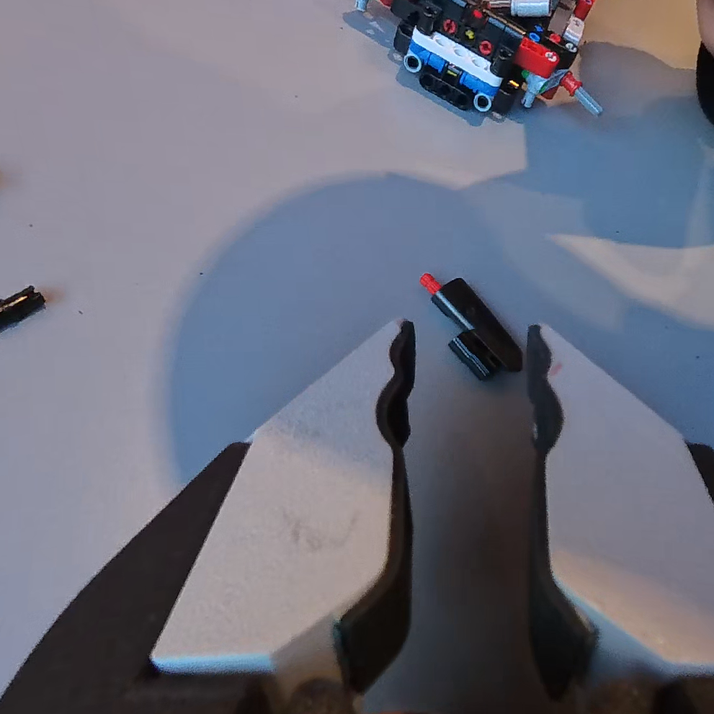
Taking 30 cm as the threshold, is the spot at pixel x=197, y=310 beyond it from the camera? (yes/no)
No.

Give me the depth of the spot at pixel x=153, y=35. Measure in cm. No need to be exact.
23

From this vantage point, how far off is the spot at pixel x=16, y=61 (cm)? No need to be exact.
21

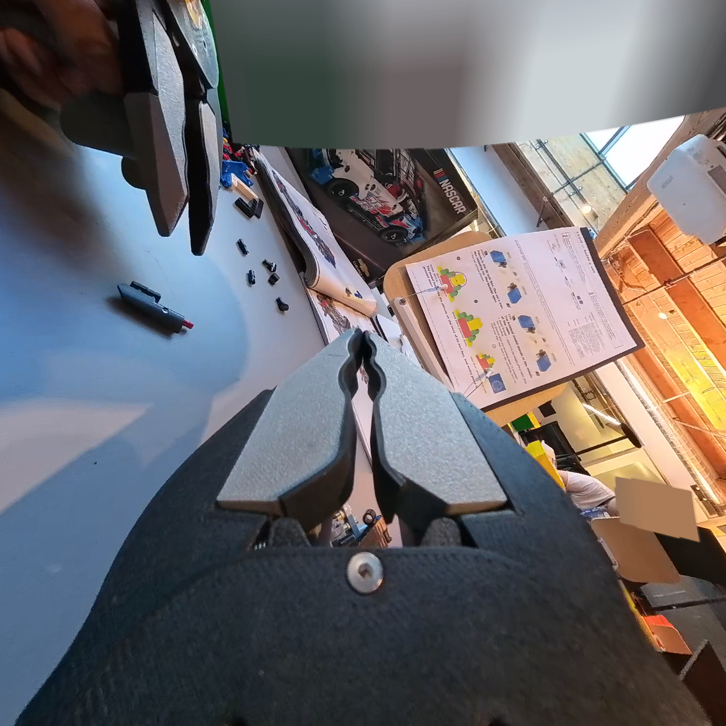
Taking 69 cm as the threshold, is the spot at pixel x=256, y=318 beyond it from the camera? (yes/no)
No.

Give me the depth of the spot at pixel x=496, y=627. Measure in cm. No need to be exact.
4

From this vantage point, how far off is the spot at pixel x=31, y=244 (cm)? No need to be exact.
15

